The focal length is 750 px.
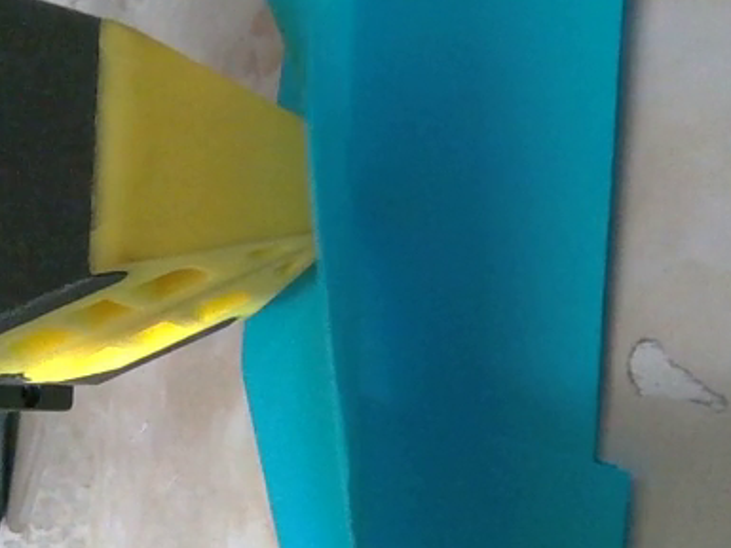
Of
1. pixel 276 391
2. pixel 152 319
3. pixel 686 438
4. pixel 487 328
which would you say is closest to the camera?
pixel 686 438

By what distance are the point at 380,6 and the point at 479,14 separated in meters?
0.02

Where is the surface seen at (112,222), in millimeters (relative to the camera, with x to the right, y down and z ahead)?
(-33, -7, 98)

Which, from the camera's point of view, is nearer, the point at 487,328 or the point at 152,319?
the point at 487,328

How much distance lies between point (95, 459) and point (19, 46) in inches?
8.03

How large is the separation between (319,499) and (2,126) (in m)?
0.08

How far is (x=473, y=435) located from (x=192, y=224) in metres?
0.05

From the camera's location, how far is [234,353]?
174 millimetres

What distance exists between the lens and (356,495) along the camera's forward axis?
0.11 meters

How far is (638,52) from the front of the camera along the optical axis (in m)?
0.09

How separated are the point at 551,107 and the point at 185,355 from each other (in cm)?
13.8

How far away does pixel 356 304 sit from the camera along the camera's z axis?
118 mm

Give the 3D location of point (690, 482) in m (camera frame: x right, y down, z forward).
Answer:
(0.032, 0.021, 0.073)

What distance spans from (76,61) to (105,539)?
196 mm

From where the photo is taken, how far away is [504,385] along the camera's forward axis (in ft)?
0.31

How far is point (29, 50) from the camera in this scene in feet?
0.34

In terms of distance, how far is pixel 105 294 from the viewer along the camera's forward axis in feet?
0.34

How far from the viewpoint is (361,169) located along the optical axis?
0.12 metres

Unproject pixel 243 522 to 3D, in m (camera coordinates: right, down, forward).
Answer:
(-0.026, 0.054, 0.157)

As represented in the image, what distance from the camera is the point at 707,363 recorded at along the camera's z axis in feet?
0.24

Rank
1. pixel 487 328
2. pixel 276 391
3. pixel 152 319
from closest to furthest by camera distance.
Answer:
pixel 487 328, pixel 152 319, pixel 276 391

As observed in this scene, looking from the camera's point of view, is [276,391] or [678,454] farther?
[276,391]

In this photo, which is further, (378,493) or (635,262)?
(378,493)
